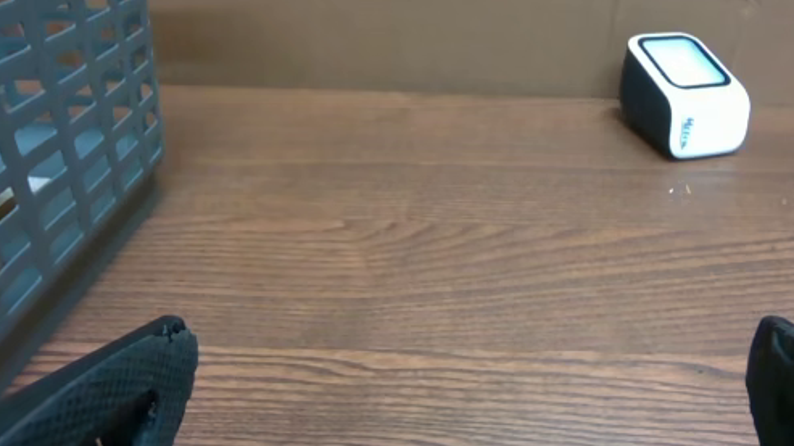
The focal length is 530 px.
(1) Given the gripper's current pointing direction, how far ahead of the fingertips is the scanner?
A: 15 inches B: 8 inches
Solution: A
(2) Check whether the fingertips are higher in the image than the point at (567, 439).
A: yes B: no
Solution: A
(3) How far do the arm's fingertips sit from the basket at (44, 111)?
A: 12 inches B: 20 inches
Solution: A
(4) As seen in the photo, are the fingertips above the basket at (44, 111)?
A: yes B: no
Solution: B
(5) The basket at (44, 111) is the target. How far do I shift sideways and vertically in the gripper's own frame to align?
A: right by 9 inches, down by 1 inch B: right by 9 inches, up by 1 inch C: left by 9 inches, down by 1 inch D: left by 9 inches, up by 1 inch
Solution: C
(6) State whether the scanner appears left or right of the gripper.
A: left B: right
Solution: B
